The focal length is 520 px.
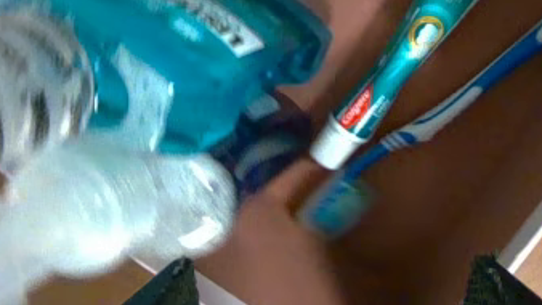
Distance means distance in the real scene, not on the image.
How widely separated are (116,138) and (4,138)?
3.4 centimetres

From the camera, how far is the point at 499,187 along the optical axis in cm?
21.8

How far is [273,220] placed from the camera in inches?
10.50

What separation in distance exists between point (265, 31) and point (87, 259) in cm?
9.5

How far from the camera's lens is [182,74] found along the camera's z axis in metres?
0.135

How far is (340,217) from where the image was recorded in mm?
258

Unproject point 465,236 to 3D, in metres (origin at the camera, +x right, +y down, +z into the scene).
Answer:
(0.085, 0.037, 0.223)

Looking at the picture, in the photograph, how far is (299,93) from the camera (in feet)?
0.852

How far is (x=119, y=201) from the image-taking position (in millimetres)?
162

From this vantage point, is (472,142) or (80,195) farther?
(472,142)

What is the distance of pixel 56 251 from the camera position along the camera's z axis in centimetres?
15.4

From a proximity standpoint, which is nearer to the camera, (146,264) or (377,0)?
(146,264)

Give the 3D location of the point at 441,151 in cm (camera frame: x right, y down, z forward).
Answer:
(8.1, 0.0, 24.1)

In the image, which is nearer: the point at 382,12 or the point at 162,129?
the point at 162,129

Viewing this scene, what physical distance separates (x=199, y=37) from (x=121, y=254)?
73 mm

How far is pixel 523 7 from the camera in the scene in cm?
20.8

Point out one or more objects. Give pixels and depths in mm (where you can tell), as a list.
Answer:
- teal toothpaste tube (430, 16): 208 mm
- blue toothbrush (509, 60): 211 mm
- clear cap (28, 100)

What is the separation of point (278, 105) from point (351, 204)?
0.197ft
